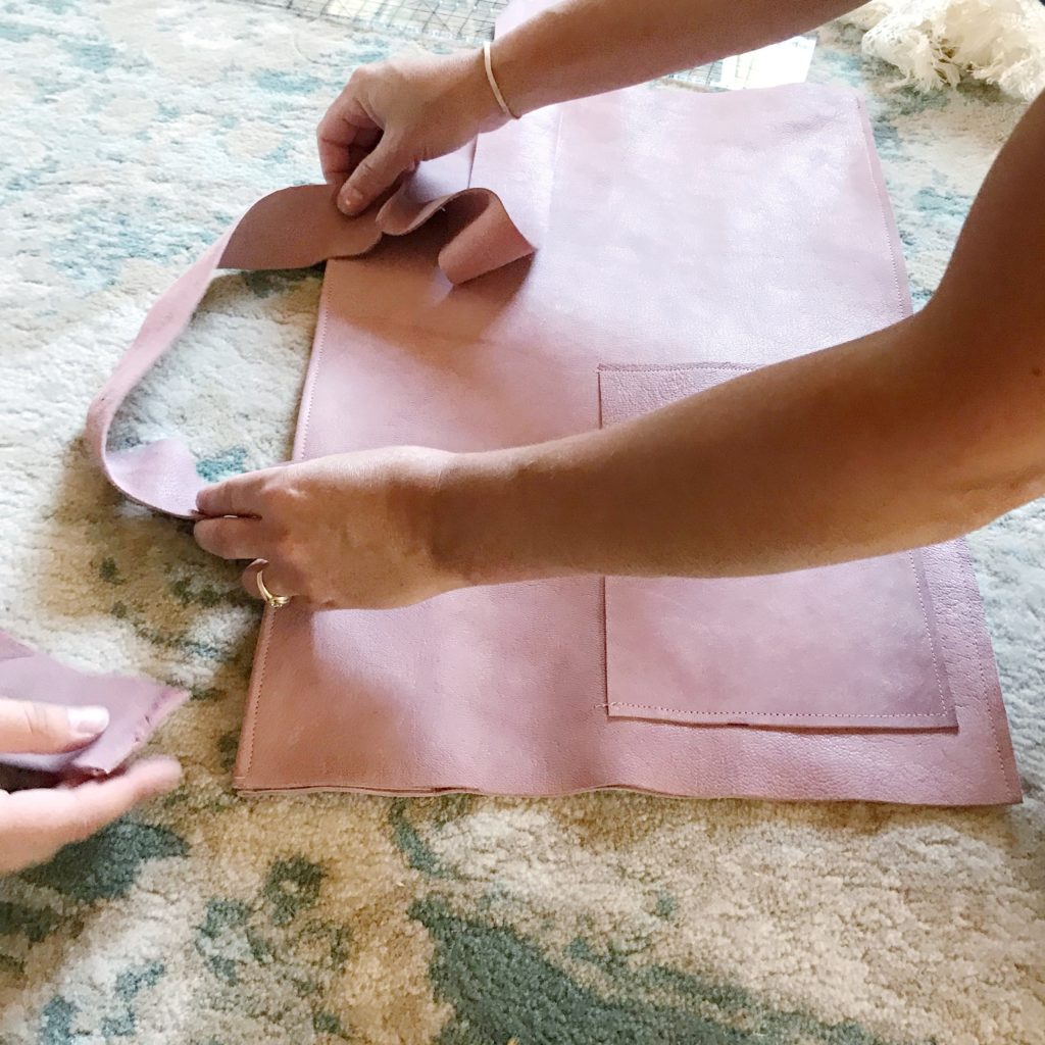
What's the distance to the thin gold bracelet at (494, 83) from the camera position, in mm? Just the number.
935

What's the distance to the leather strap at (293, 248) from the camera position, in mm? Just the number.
985

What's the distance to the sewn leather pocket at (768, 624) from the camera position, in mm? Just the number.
861

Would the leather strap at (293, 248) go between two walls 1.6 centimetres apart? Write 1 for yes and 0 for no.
0

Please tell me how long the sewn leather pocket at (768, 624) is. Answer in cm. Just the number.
26.7

